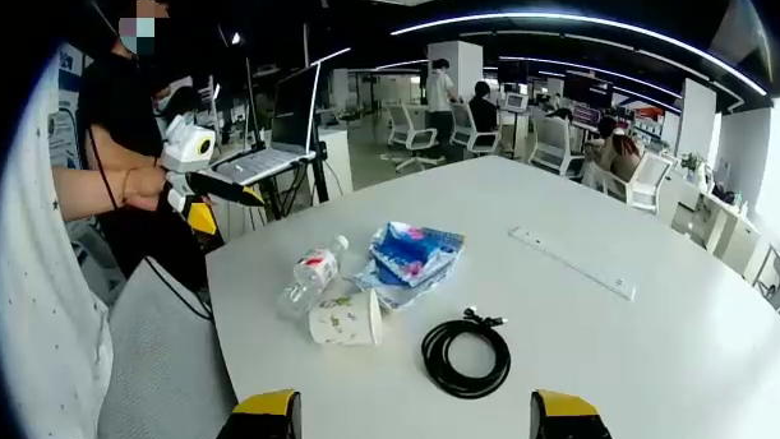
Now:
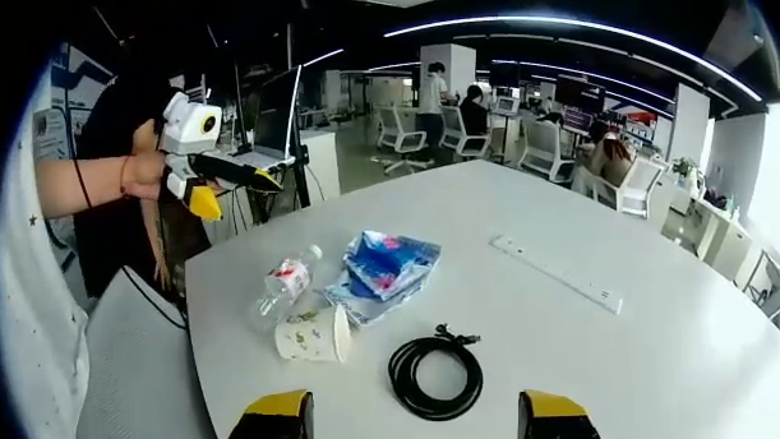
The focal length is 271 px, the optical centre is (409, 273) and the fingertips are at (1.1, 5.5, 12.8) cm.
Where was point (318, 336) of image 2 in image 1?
[353, 319]
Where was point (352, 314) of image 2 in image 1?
[383, 300]
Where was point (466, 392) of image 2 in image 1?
[495, 371]
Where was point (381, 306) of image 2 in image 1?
[409, 292]
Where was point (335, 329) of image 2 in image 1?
[370, 312]
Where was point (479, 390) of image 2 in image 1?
[508, 369]
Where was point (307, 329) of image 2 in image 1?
[341, 313]
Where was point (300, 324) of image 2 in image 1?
[335, 308]
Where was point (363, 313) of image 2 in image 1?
[393, 298]
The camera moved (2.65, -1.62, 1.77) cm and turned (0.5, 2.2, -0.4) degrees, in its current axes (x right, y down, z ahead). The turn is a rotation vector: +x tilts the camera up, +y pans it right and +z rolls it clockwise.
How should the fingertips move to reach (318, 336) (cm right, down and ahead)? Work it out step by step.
In image 1: (353, 319)
Lens distortion: too large to triangulate
Estimated depth ≈ 28.6 cm
Right of the camera ≈ -10.2 cm
Down from the camera ≈ 7.1 cm
From the fingertips = (right, down, depth) - fingertips = (-10.2, 7.1, 28.6) - (1.1, 5.5, 12.8) = (-11.3, 1.6, 15.8) cm
Between the fingers? no
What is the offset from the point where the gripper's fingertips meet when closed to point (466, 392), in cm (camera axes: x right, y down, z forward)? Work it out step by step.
In image 1: (495, 371)
Lens distortion: too large to triangulate
Estimated depth ≈ 28.2 cm
Right of the camera ≈ 6.5 cm
Down from the camera ≈ 13.6 cm
From the fingertips = (right, down, depth) - fingertips = (6.5, 13.6, 28.2) - (1.1, 5.5, 12.8) = (5.4, 8.1, 15.4) cm
Between the fingers? no
